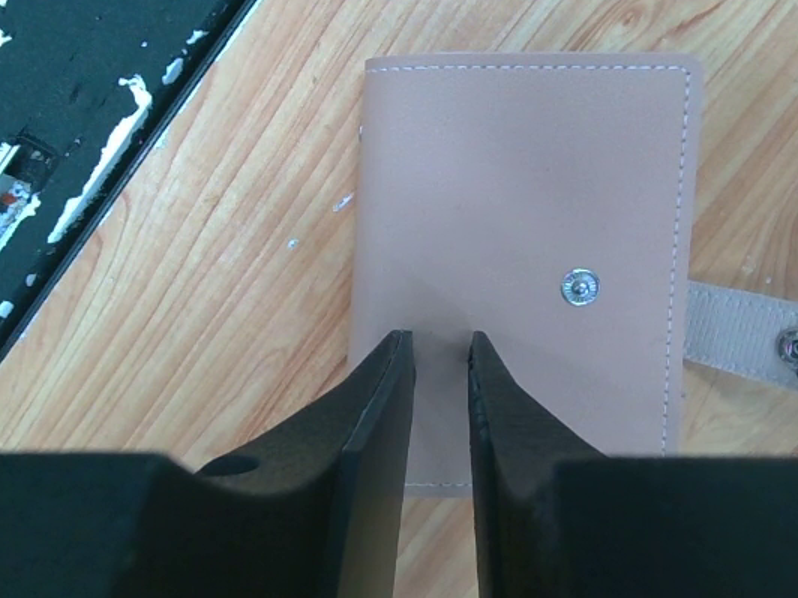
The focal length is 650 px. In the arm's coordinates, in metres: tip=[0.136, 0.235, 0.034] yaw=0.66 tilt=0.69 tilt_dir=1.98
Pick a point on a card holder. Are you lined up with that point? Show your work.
Card holder: pixel (522, 206)
Going straight down, the gripper lands at: (434, 340)
Offset right in the image ≈ 0.021 m
Offset up in the image ≈ 0.030 m
Image right, in the arm's axes = (cos(yaw), sin(yaw)) = (cos(0.66), sin(0.66)) = (0.790, 0.613)
Image up, in the arm's axes = (-sin(yaw), cos(yaw)) = (-0.613, 0.790)
Move = offset right × image right + offset up × image up = 0.021 × (0.790, 0.613) + 0.030 × (-0.613, 0.790) = (-0.002, 0.037) m
Target = tip + move = (0.136, 0.235) + (-0.002, 0.037) = (0.134, 0.272) m
Distance to move = √((-0.002)² + 0.037²) = 0.037 m
Lined up (within 0.02 m)? 0.037 ≥ 0.02, so no
